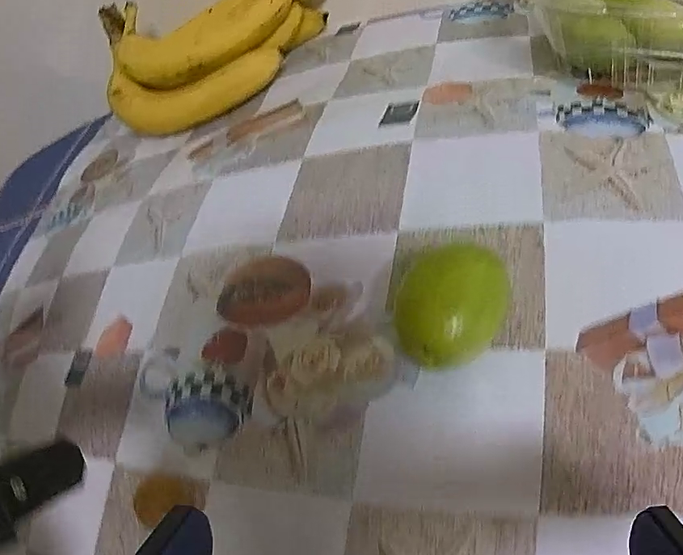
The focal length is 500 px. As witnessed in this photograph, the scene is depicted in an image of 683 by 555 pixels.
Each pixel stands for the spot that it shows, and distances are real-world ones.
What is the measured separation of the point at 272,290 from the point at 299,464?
0.293 ft

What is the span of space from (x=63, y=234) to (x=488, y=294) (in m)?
0.372

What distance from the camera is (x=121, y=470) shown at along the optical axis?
0.216 m

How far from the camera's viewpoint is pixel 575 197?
0.203 meters

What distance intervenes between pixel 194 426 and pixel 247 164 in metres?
0.173

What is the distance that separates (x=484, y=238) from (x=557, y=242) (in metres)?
0.032

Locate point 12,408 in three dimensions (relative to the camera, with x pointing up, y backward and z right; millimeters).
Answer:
(-78, -287, -238)

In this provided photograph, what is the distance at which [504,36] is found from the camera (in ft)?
1.016

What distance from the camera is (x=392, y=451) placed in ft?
0.557

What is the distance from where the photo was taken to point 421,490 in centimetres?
15.7

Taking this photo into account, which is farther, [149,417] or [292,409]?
[149,417]

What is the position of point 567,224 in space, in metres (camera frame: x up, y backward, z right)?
(0.025, -0.197, 0.095)

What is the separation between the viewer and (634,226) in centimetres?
18.3

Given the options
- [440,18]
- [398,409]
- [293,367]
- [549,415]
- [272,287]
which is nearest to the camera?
[549,415]

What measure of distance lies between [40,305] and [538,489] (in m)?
0.365

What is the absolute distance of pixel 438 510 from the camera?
151 mm

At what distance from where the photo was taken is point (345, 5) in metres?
0.395

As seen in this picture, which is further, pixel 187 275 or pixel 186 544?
pixel 187 275

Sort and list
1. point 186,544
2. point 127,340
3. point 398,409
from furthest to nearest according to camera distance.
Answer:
point 127,340, point 398,409, point 186,544

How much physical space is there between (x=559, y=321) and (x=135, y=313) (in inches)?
9.00

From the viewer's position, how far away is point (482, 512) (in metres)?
0.144

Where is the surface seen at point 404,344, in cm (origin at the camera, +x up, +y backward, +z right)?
(-2.3, -17.0, 2.2)

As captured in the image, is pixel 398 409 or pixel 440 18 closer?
pixel 398 409
